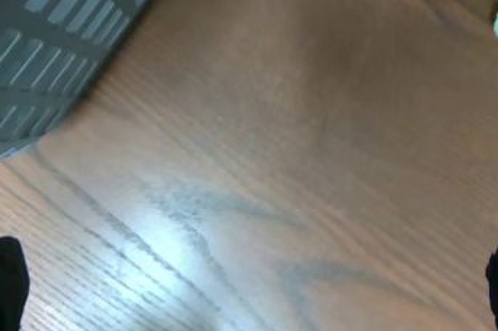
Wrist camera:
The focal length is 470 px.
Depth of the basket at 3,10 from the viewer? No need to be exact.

About 17 centimeters

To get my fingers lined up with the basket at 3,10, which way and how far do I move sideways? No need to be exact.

Left: 9 centimeters

